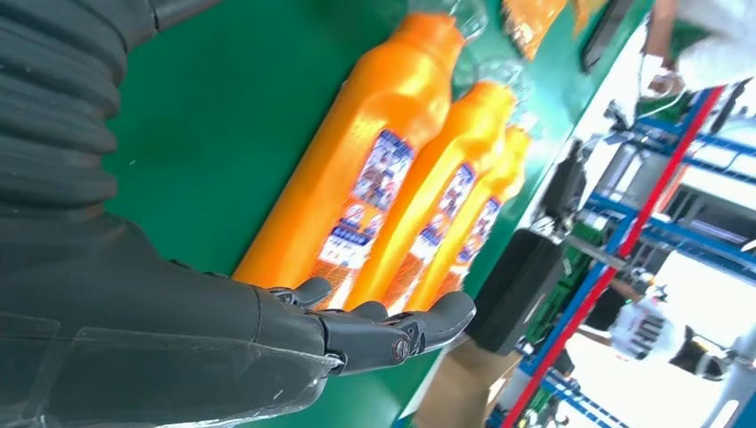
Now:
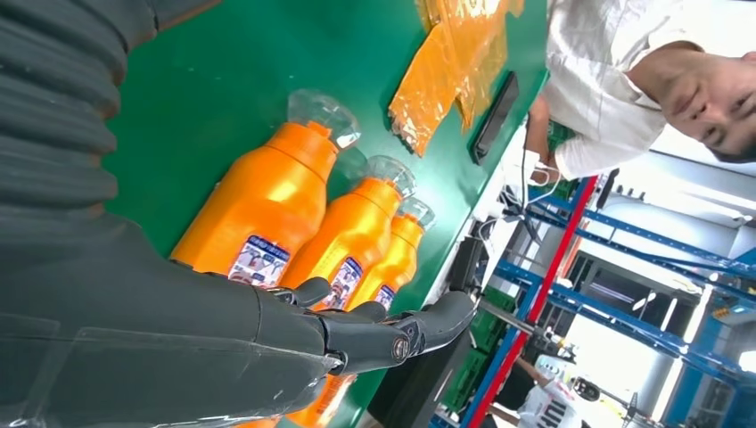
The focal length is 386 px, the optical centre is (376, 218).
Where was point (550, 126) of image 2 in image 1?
[677, 24]
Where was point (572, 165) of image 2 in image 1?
[700, 72]
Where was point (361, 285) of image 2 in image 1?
[470, 196]
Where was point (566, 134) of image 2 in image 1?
[697, 34]
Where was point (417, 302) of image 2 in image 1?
[510, 226]
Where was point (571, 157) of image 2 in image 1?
[701, 62]
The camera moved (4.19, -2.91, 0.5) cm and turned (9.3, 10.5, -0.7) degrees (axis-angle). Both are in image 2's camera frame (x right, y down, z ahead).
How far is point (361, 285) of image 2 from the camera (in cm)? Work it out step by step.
Match in image 1: (470, 196)
Lens distortion: small
With the camera's turn undone = (470, 196) rotated by (-9.3, -10.5, 0.7) degrees = (397, 259)
Shift in x = 397 − 361 = 36 px
Pixels from centre = 397 − 376 = 21 px
Depth = (focal length × move right − pixels from centre × move ahead) / shift = (386 × 4.19 − 21 × 0.5) / 36 = (1617.34 − 10.5) / 36 = 1606.84 / 36 = 44.6 cm
